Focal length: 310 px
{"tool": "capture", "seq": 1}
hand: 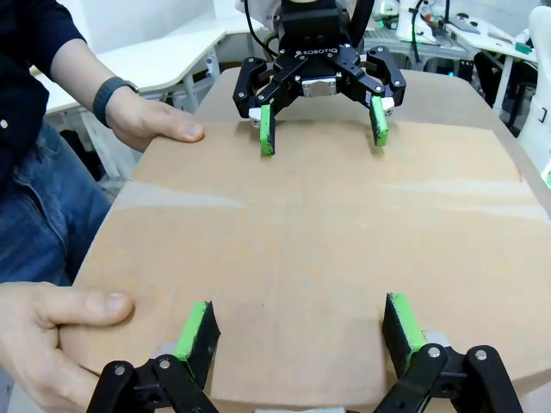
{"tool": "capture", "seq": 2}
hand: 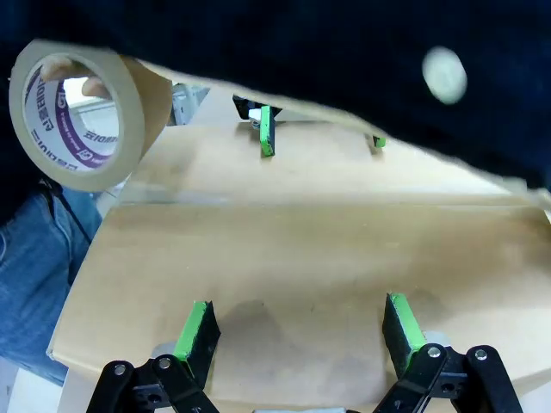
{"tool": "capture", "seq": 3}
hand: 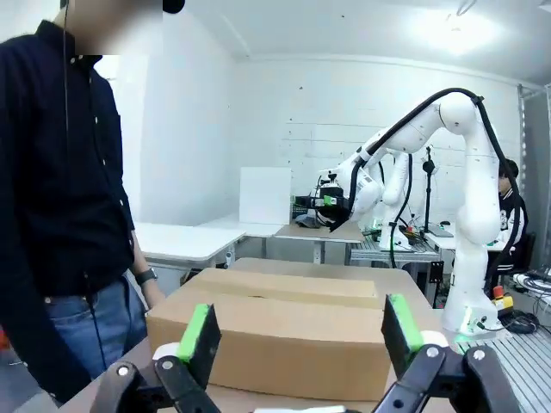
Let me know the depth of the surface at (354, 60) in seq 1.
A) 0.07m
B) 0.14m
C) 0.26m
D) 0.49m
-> C) 0.26m
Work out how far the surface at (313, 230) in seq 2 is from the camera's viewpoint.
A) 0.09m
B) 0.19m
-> B) 0.19m
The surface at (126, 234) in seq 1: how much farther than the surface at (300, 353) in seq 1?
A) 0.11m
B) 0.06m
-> B) 0.06m
